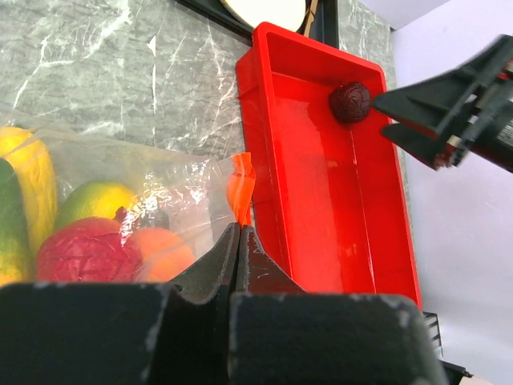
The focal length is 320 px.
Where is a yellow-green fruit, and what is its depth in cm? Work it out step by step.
Position in the image: (98, 198)
Opposite edges: (60, 207), (134, 194)
Apparent span = √((134 − 60)² + (207 − 194)²) = 75 px
Physical span ≈ 6.2 cm
Depth = focal length × physical span / apparent span = 320 × 6.2 / 75 = 26.5 cm
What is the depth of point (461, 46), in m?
0.68
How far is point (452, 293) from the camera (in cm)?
68.8
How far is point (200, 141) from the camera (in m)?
0.39
